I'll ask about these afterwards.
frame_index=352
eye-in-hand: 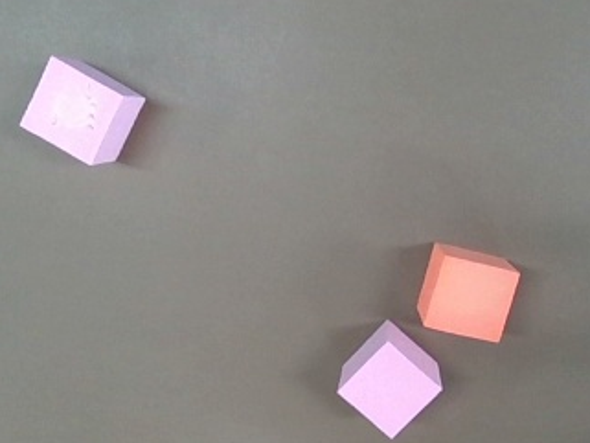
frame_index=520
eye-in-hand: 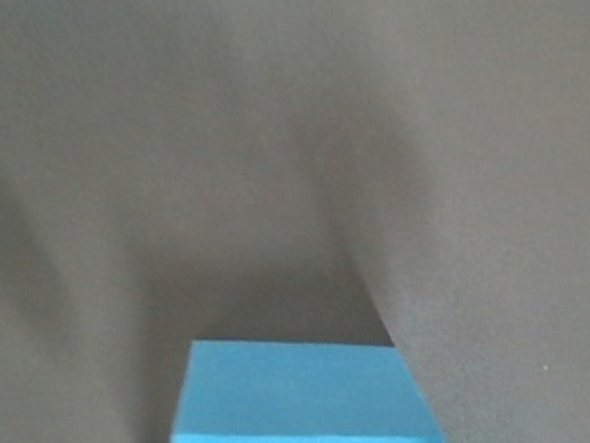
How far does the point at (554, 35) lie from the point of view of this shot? 19.7 cm.
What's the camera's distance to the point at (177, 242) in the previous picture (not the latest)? 62.7 cm.
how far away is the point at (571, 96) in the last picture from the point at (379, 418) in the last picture 10.8 cm.
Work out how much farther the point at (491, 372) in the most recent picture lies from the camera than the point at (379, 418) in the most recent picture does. 5.2 cm.
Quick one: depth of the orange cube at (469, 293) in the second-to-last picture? 54.7 cm.
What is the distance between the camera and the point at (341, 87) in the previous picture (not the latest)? 59.5 cm.
